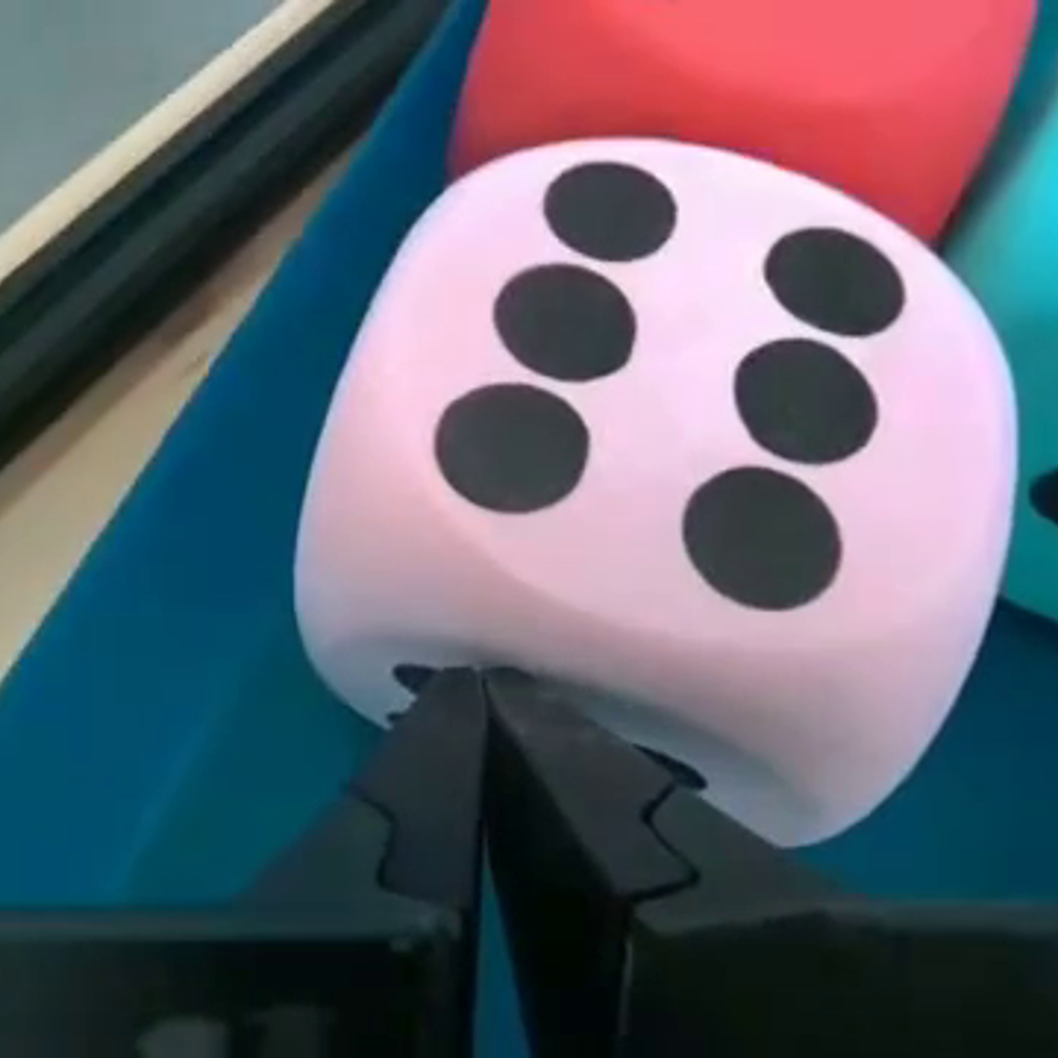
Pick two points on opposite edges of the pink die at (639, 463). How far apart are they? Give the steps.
Actual size ≈ 7.4 cm
Edges: (344, 374), (997, 571)
Size in pixels = √((997 - 344)² + (571 - 374)²) = 682 px
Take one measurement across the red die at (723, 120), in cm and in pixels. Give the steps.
Actual size ≈ 7.9 cm
Edges: (459, 120), (997, 120)
Size in pixels = 997 - 459 = 538 px
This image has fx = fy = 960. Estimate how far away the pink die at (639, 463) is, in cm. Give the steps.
Distance from the camera = focal length × actual size / size in pixels = 960 × 7.4 / 682 = 10.4 cm
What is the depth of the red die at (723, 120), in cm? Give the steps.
Distance from the camera = focal length × actual size / size in pixels = 960 × 7.9 / 538 = 14.1 cm
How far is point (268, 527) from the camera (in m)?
0.16
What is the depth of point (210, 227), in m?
0.21
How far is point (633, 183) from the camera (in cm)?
11.6
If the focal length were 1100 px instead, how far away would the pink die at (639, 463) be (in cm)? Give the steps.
Distance from the camera = focal length × actual size / size in pixels = 1100 × 7.4 / 682 = 11.9 cm
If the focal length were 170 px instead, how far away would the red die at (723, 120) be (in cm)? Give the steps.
Distance from the camera = focal length × actual size / size in pixels = 170 × 7.9 / 538 = 2.5 cm
